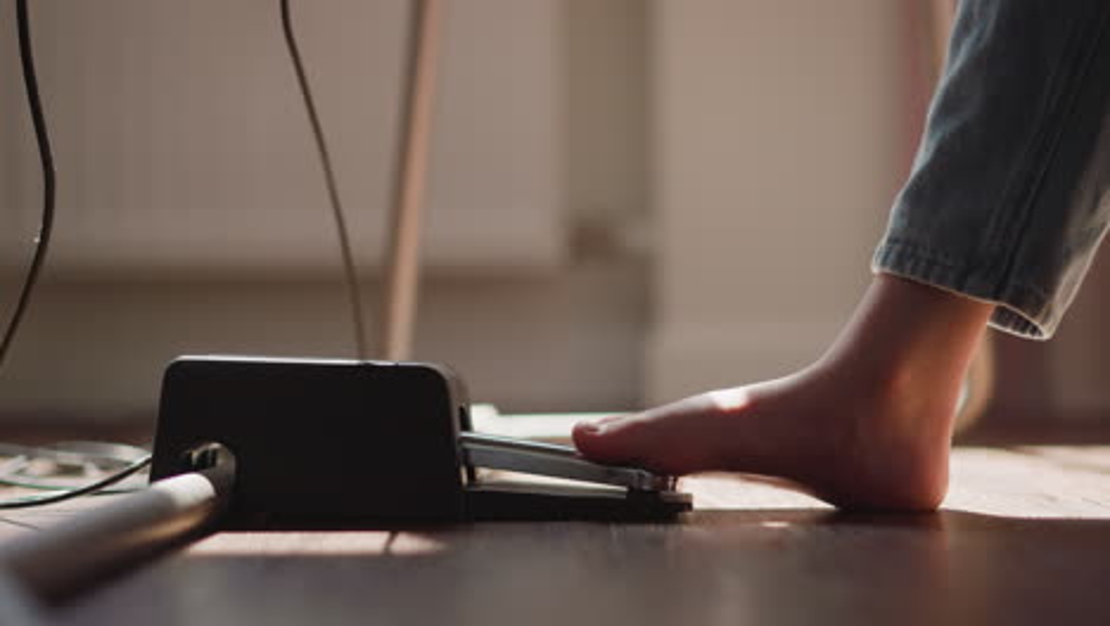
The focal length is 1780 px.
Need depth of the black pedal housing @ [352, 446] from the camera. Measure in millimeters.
Estimated at 970mm.
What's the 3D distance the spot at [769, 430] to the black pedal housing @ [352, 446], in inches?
approx 9.5in
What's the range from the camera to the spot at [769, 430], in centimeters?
Roughly 102.9cm.
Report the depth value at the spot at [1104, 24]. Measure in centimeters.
Looks like 93.7cm.
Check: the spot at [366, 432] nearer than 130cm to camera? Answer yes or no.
yes
